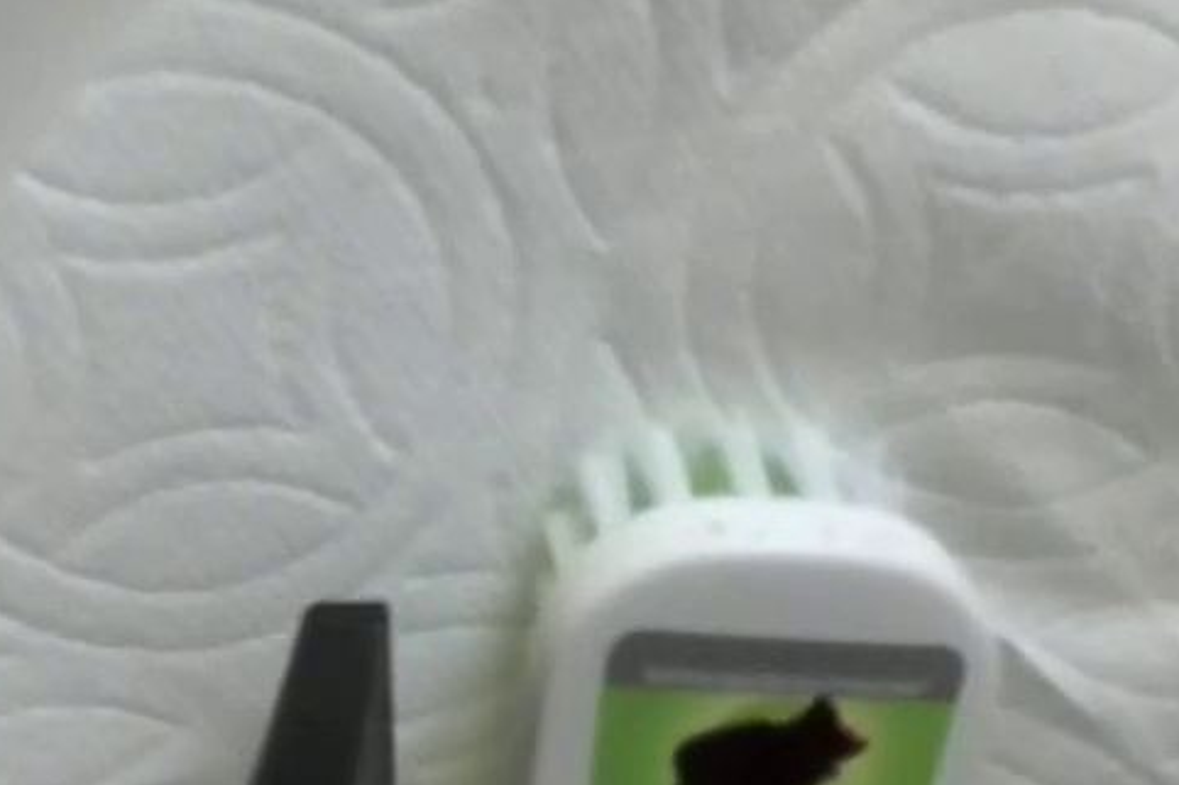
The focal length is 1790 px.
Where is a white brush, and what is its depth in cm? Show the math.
Pixel: (761, 754)
Endpoints: (542, 711), (952, 746)
Apparent size = sqrt((952 - 542)**2 + (746 - 711)**2) = 411 px
Actual size ~ 3.4 cm
Depth = focal length * actual size / apparent size = 1790 * 3.4 / 411 = 14.8 cm
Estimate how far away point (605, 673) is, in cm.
14.4
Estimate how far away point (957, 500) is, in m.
0.161
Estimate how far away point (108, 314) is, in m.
0.157
